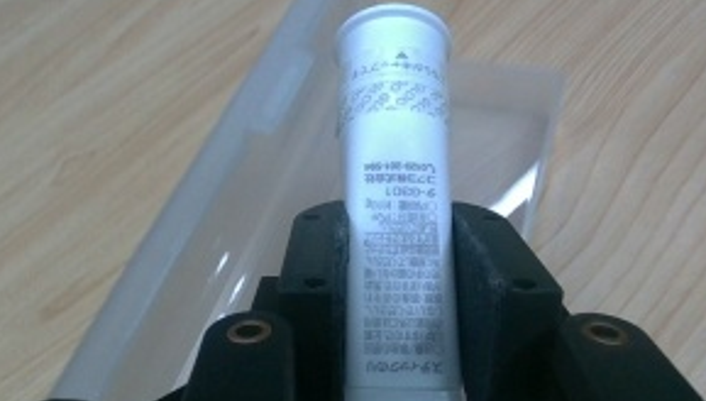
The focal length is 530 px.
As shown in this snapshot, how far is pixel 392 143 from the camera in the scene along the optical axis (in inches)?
4.22

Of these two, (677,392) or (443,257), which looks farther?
(443,257)

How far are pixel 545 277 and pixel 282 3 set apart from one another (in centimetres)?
22.1

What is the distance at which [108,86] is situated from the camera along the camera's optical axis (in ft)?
0.82

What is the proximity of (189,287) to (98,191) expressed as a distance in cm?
13.6

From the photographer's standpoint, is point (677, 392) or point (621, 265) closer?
point (677, 392)

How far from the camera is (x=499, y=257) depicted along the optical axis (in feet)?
0.27

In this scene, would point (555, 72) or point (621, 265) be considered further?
point (555, 72)

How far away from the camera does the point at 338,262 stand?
0.287 feet

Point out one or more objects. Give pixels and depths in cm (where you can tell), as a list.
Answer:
- clear plastic sleeve (233,184)
- white tube (396,233): 9.7 cm

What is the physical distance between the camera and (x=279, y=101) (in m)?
0.10

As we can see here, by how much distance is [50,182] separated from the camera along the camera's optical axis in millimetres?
220

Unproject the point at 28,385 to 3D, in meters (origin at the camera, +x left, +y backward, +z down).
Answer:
(0.106, -0.167, 0.060)

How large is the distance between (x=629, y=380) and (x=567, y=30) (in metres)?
0.18

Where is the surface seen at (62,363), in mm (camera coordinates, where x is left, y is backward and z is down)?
(96, -169, 53)

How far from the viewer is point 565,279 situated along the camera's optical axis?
0.15 metres

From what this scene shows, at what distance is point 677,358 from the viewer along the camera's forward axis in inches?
5.37

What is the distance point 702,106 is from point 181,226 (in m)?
0.18
